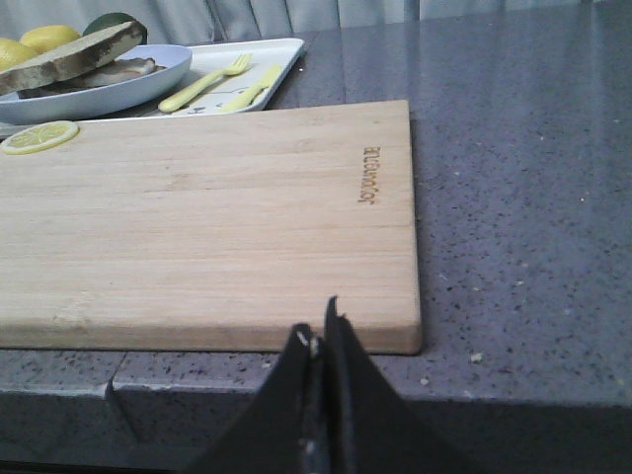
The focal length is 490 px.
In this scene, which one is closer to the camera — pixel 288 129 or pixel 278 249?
pixel 278 249

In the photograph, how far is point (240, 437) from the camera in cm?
7.0

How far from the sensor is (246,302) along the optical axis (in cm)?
19.7

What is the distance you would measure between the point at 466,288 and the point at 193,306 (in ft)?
0.382

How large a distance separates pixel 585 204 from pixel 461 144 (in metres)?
0.097

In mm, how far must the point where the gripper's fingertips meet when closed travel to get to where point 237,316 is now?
82

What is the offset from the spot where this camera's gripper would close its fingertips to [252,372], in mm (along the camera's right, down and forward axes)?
(-26, 24, 69)

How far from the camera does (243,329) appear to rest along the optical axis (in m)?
0.189

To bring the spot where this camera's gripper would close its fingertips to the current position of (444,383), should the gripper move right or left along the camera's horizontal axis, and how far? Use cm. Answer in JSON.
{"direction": "right", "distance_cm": 4.3}

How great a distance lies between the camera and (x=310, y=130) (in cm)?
34.3

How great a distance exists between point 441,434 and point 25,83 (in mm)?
466

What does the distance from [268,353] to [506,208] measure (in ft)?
0.489

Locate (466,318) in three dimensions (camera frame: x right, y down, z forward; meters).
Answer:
(0.062, 0.037, 0.197)

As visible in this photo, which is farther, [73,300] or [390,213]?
[390,213]

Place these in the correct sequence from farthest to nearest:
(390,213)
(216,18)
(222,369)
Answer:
1. (216,18)
2. (390,213)
3. (222,369)

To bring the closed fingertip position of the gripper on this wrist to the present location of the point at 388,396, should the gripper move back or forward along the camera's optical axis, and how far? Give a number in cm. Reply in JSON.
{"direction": "back", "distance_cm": 3.6}

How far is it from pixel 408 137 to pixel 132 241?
0.177m

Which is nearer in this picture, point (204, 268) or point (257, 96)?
point (204, 268)

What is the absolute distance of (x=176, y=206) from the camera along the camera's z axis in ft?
0.892

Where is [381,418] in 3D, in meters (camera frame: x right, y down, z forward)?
(0.010, 0.029, 0.074)

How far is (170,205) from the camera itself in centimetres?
27.4

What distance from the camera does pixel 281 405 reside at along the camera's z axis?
0.257 feet

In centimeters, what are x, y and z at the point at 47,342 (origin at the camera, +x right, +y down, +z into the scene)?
(-11.3, 5.0, 20.9)

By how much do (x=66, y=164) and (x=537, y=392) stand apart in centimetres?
32.1

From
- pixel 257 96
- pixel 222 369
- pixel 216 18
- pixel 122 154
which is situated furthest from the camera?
pixel 216 18

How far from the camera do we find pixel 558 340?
0.182m

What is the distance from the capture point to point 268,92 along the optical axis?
0.437 meters
